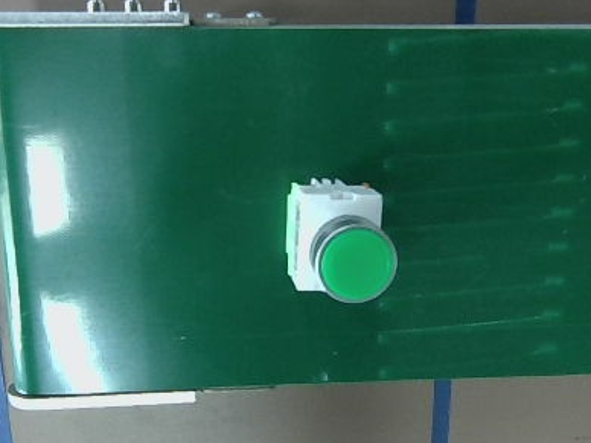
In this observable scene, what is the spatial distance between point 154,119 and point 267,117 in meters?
0.044

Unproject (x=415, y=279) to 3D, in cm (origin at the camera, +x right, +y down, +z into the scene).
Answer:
(5.0, 2.5, 30.1)

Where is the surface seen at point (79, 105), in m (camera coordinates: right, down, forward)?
(-0.082, -0.044, 0.266)

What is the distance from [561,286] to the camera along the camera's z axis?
310 mm

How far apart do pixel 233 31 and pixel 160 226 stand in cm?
8.1

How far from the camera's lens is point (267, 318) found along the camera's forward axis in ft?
0.968

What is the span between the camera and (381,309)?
0.301m

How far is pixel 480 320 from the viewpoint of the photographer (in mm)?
308

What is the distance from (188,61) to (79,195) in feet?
0.221

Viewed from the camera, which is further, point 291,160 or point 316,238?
point 291,160

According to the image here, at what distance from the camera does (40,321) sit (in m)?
0.281

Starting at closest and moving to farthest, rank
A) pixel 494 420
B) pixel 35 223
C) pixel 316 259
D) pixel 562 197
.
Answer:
pixel 316 259 → pixel 35 223 → pixel 562 197 → pixel 494 420

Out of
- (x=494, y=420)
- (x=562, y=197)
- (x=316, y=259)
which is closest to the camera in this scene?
(x=316, y=259)

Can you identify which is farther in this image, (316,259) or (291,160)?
(291,160)

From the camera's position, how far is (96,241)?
0.278 metres

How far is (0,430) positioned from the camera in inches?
14.29

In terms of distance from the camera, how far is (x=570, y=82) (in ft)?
0.956

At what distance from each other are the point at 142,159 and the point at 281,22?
107 mm

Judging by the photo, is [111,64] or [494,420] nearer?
[111,64]

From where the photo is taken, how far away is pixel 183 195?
279mm

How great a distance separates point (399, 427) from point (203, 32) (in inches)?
9.56

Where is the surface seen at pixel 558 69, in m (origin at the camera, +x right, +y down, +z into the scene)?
(0.104, -0.060, 0.289)

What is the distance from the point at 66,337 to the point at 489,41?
8.15 inches
